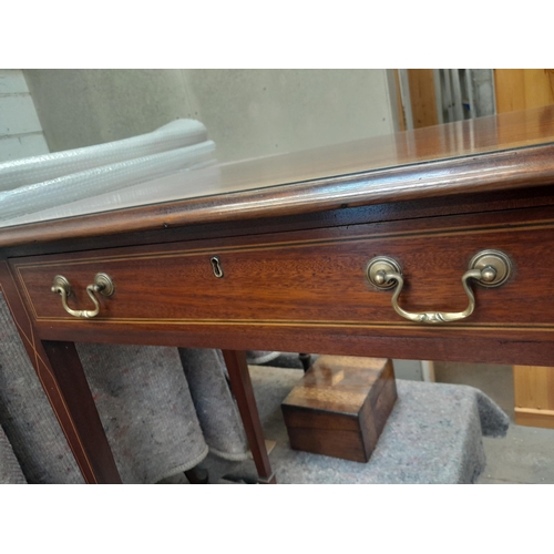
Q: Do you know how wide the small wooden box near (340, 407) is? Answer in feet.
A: 1.1 feet
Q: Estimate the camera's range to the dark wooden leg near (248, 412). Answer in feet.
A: 5.5 feet
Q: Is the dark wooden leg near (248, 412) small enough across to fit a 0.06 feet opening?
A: Nope
